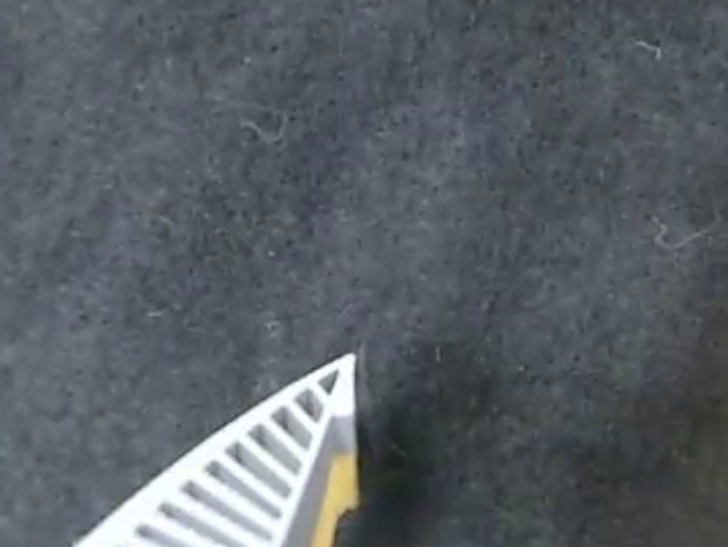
the surface at column 298, row 45 camera depth ... 157 mm
the surface at column 60, row 45 camera depth ... 160 mm
the surface at column 578, row 329 camera depth ... 147 mm
the surface at column 264, row 162 camera depth ... 156 mm
the surface at column 718, row 313 camera depth ... 145 mm
the surface at column 345, row 15 camera depth ... 156 mm
